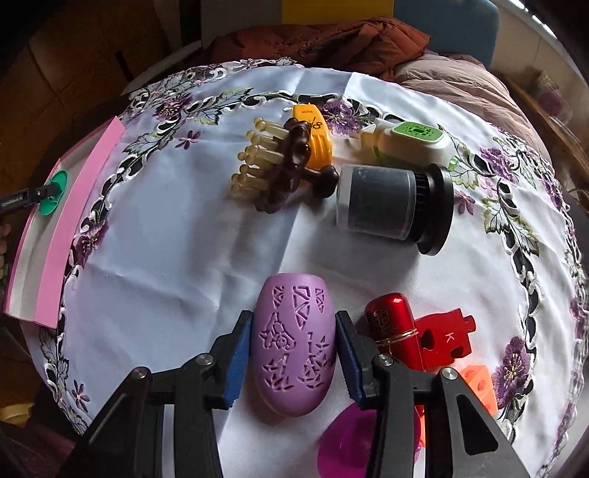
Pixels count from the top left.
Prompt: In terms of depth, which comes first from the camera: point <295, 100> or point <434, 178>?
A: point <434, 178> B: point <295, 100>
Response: A

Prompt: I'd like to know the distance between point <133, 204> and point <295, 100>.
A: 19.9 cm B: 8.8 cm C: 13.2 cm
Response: A

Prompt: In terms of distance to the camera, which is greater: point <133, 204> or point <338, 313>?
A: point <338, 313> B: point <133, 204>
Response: B

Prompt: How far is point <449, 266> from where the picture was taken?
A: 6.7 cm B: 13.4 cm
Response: B

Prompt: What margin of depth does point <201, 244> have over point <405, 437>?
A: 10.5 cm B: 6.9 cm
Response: A

